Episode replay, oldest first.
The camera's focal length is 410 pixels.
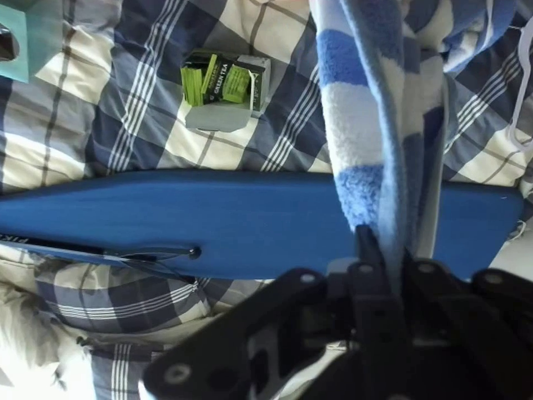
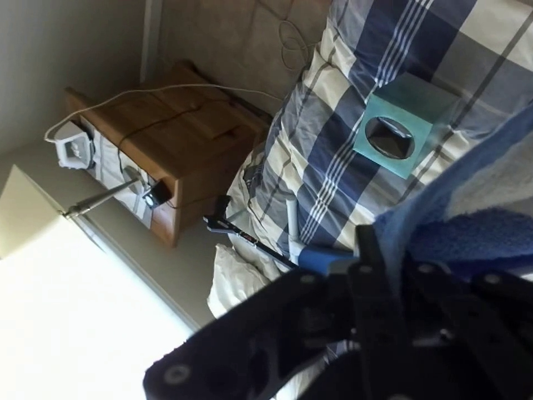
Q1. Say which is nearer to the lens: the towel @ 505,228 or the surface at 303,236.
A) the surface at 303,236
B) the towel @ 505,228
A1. B

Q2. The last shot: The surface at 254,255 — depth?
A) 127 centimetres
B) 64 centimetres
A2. A

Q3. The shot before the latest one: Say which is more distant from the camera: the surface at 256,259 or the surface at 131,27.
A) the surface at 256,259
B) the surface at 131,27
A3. A

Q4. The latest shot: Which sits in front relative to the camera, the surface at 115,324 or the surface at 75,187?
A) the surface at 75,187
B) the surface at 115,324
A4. B

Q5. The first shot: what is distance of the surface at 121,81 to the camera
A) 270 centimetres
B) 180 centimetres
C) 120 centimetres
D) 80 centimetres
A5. D

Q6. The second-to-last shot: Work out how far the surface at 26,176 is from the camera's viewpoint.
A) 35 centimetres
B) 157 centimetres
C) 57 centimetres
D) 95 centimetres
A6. D

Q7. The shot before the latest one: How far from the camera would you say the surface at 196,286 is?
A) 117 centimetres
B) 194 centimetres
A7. A

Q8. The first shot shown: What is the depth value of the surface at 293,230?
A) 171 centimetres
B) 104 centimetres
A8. B

